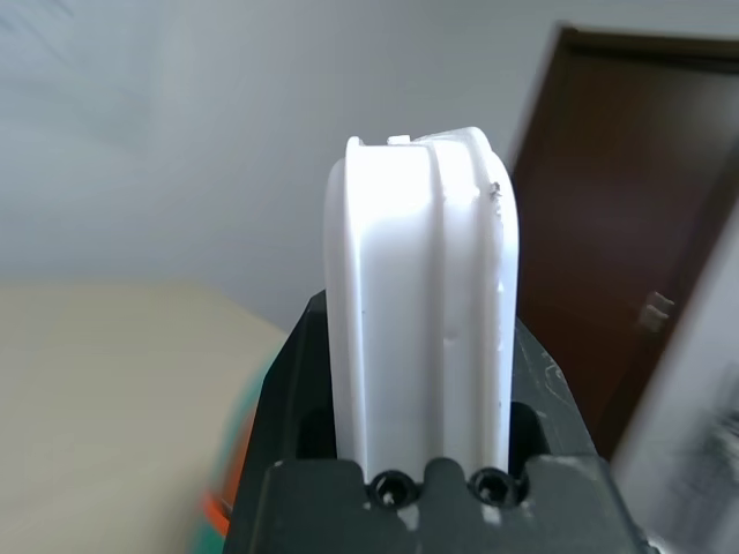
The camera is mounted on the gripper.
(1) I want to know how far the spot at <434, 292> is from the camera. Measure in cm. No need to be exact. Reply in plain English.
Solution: The depth is 7 cm.
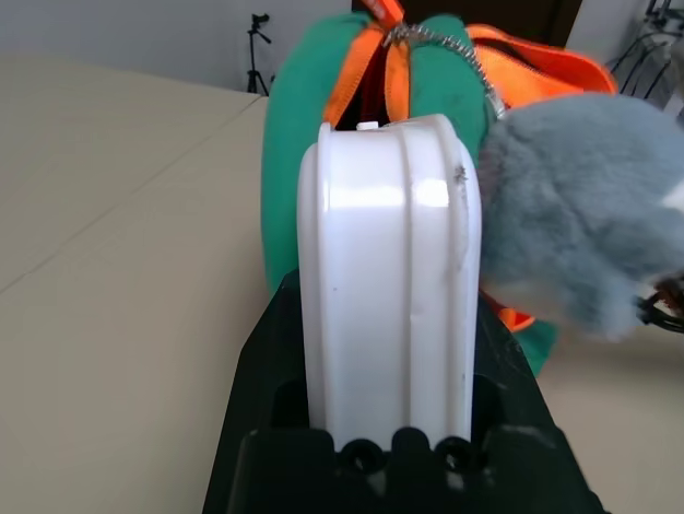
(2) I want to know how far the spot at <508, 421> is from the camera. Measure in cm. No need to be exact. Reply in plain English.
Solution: The depth is 7 cm.
